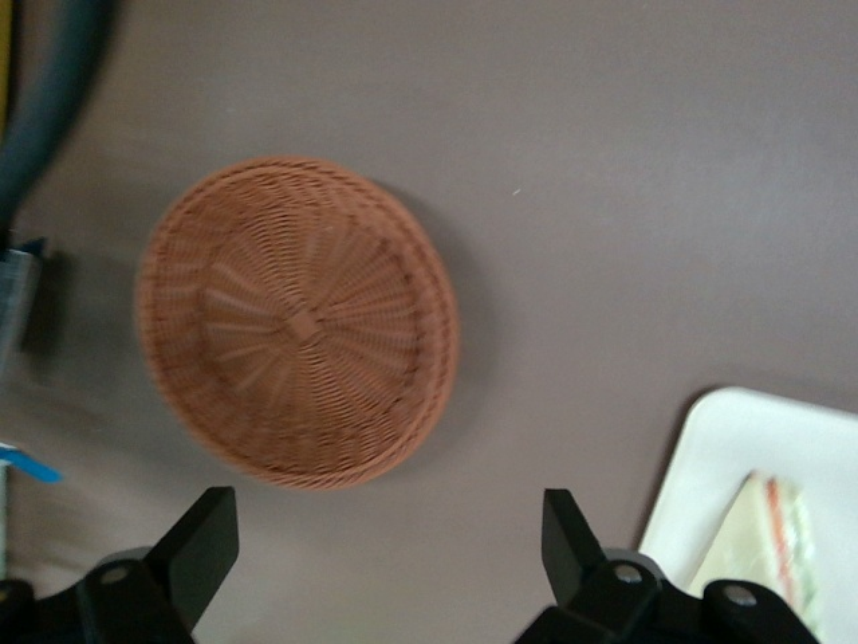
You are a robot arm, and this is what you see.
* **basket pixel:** 298,322
